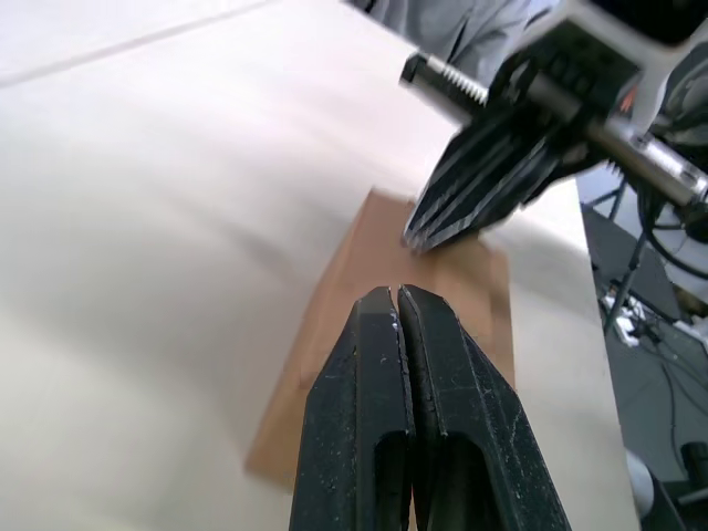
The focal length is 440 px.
Would you say the spot at (541, 53) is behind the spot at (361, 405), depth-wise, from the camera's view?
Answer: yes
In this image, which is closer: the spot at (407, 239) or the box at (482, 297)?
Answer: the spot at (407, 239)
Guess how far the spot at (531, 443) is from the lens. (Unit: m)
Answer: 0.058 m
Need the camera-distance difference: the spot at (500, 22) minus the spot at (589, 136). (Unit: m)
Answer: 0.733 m
In the actual world, the box at (482, 297) is how far from the spot at (500, 22)? (Unit: m)
Answer: 0.921 m
